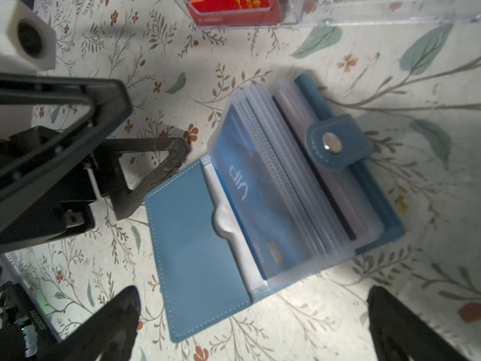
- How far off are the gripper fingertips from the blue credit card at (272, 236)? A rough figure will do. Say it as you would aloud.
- Four centimetres
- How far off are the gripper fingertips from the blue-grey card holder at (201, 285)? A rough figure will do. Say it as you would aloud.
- Seven centimetres
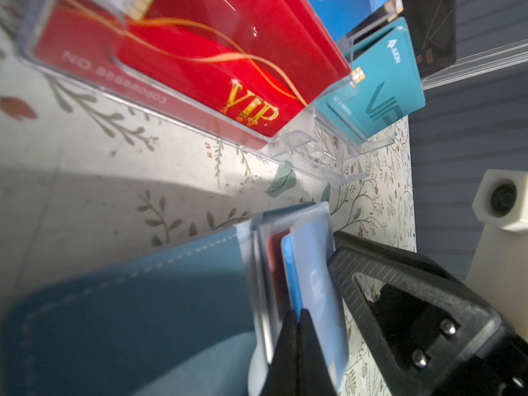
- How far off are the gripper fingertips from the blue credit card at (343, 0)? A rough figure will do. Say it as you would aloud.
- Twelve centimetres
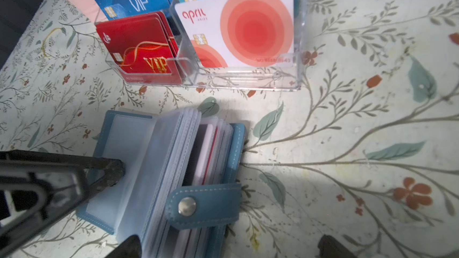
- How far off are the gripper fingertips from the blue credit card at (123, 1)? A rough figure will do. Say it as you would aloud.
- Twenty-one centimetres
